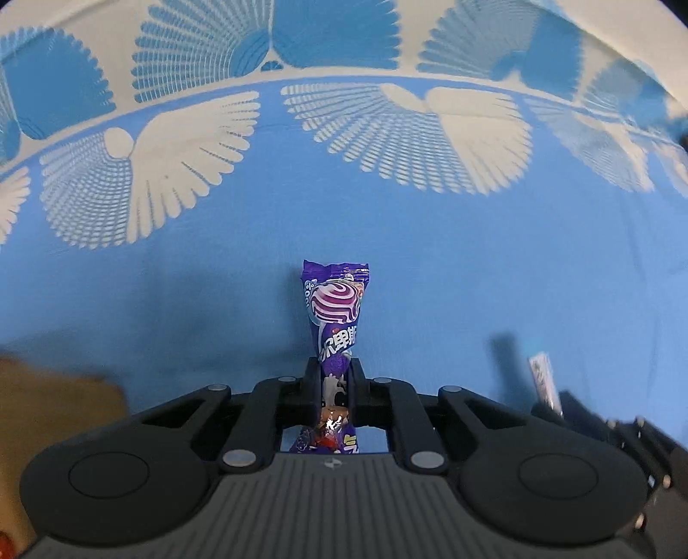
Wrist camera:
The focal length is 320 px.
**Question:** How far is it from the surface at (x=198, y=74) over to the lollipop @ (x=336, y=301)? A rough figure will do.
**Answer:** about 27 cm

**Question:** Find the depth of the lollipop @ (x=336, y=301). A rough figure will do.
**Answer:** about 16 cm

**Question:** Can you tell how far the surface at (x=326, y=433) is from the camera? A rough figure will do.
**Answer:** about 13 cm

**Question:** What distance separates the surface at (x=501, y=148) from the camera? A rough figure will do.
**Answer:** about 27 cm

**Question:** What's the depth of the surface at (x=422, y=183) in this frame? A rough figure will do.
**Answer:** about 25 cm

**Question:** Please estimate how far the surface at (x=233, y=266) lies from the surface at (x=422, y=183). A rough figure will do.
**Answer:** about 16 cm

